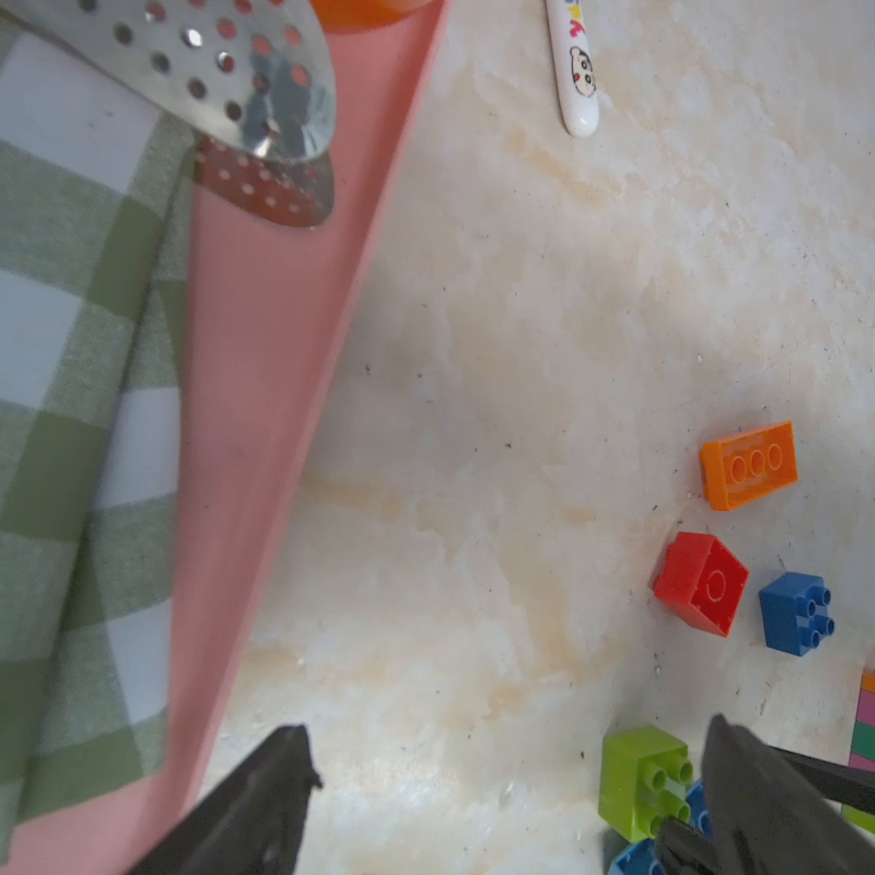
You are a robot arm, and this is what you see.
If the gripper has to avoid the lime square plastic brick at pixel x=647, y=770, which way should it move vertically in the image, up or down? Up.
Hey, is the blue brick at pixel x=798, y=624 more than 20 in away from the gripper's fingertips if you measure in a straight line? No.
Is the blue brick at pixel x=798, y=624 on the right-hand or left-hand side of the lime square plastic brick at pixel x=647, y=770 in this picture? Right.
